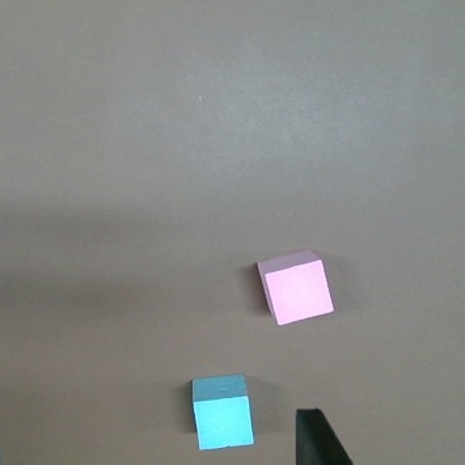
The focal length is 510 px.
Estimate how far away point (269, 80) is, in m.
0.56
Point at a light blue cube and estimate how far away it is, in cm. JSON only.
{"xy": [220, 397], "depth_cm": 56.8}
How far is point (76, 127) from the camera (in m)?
0.57
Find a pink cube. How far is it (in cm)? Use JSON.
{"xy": [296, 286], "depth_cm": 53.8}
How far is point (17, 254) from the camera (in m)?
0.59
